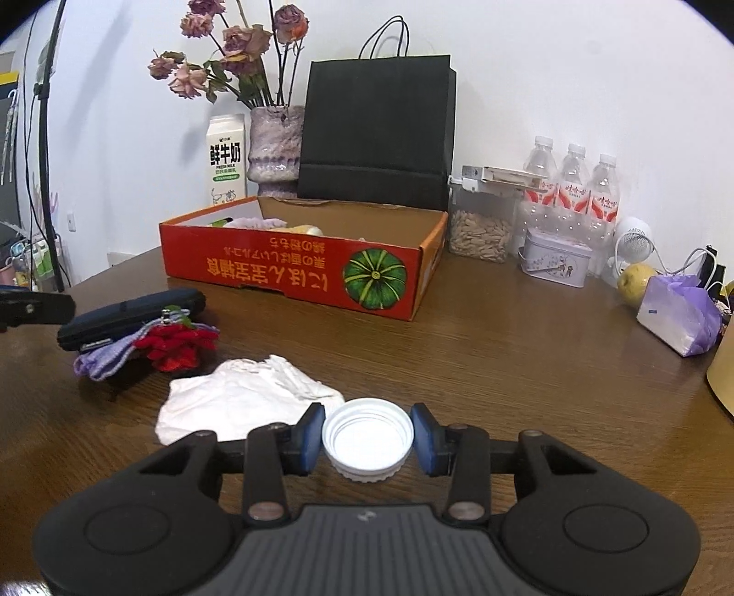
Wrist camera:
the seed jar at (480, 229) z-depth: 49.6 cm.
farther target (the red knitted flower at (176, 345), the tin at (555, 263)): The tin.
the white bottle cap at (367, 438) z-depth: 12.5 cm.
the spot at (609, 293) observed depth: 44.9 cm.
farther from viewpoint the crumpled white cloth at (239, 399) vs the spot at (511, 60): The spot at (511, 60).
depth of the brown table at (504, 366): 26.2 cm.
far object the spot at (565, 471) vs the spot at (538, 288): The spot at (538, 288).
